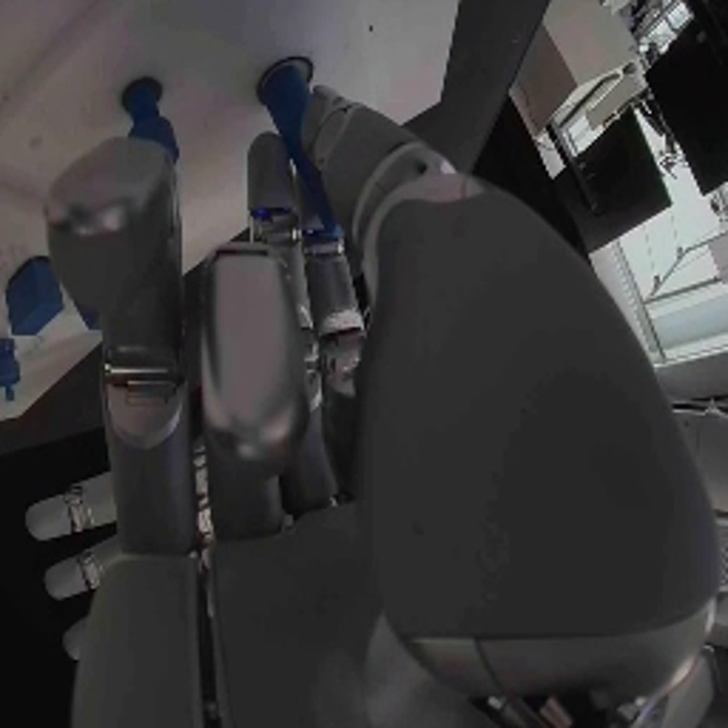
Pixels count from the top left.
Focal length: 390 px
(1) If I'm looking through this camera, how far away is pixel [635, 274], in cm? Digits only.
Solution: 313.8
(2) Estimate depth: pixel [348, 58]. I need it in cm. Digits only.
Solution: 12.6
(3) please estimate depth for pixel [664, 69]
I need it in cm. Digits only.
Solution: 68.7
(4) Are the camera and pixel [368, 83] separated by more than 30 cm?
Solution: No
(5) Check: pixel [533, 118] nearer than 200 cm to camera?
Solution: Yes
